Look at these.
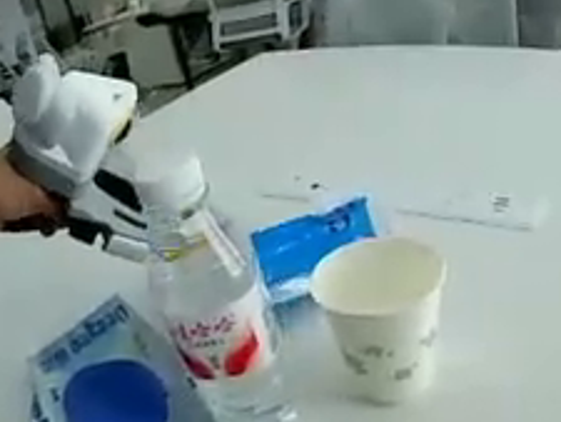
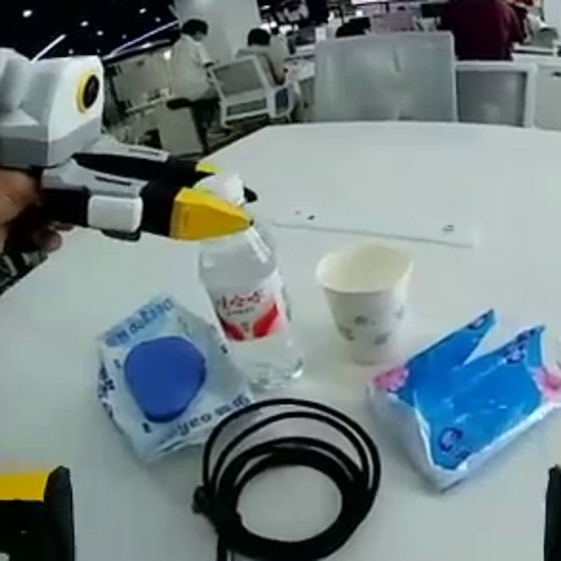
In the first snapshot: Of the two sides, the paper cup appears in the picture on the right.
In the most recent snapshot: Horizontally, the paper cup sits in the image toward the right.
